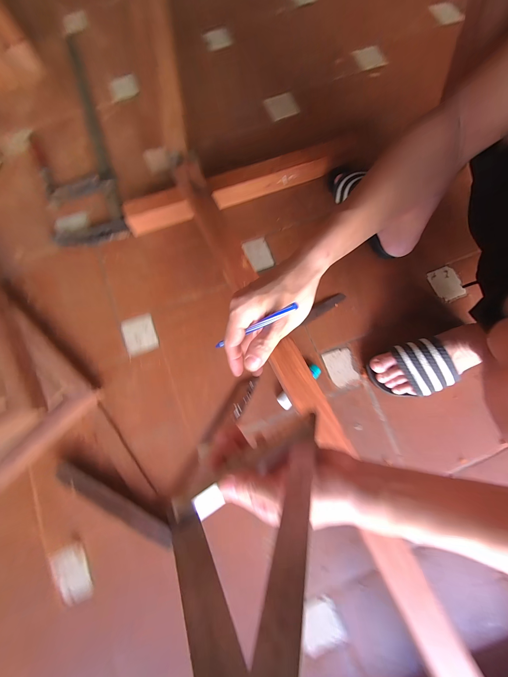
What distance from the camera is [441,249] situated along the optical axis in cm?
54.1

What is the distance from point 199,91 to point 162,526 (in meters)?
1.197

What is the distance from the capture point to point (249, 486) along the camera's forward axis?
8.54 inches

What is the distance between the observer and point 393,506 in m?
0.210

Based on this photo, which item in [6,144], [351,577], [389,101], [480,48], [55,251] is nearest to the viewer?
[480,48]

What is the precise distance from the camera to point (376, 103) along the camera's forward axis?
0.723m

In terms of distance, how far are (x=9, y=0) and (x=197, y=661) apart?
132.3 cm

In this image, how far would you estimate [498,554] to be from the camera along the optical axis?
206 millimetres

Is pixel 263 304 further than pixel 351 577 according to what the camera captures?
No

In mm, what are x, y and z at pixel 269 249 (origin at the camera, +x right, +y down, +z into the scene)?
(36, -208, 557)

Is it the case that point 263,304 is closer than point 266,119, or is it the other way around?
point 263,304

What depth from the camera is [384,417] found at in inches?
18.75

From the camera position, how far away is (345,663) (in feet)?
1.305

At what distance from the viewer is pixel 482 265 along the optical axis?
429 mm

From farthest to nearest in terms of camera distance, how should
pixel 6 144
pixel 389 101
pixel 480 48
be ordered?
pixel 389 101 → pixel 6 144 → pixel 480 48

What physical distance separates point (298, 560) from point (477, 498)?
0.674 ft

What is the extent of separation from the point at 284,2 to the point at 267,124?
43.6 centimetres

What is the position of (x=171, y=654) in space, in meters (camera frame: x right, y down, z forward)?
(-0.141, 0.541, 0.409)

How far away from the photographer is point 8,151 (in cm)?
60.8

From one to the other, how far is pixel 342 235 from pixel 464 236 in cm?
48.9

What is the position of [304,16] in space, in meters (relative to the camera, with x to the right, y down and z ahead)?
(0.160, -1.017, 0.754)

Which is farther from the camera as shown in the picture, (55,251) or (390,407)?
(55,251)

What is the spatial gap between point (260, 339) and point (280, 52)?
3.600 ft
